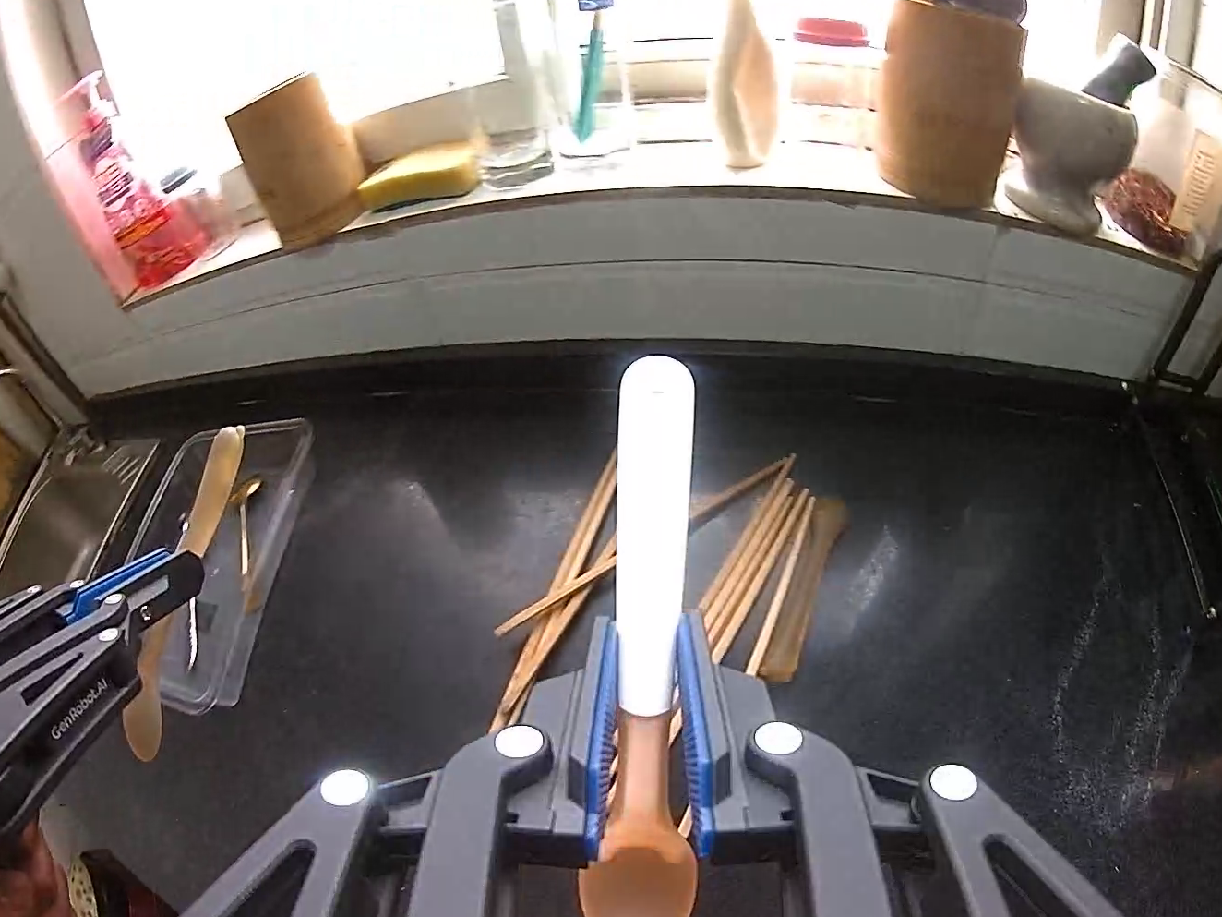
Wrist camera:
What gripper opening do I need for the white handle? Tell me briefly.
About 16 millimeters.
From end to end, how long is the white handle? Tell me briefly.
I'd put the white handle at 88 millimeters.
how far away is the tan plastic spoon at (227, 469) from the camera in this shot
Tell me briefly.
185 millimeters.
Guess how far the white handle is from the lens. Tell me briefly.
Its depth is about 138 millimeters.
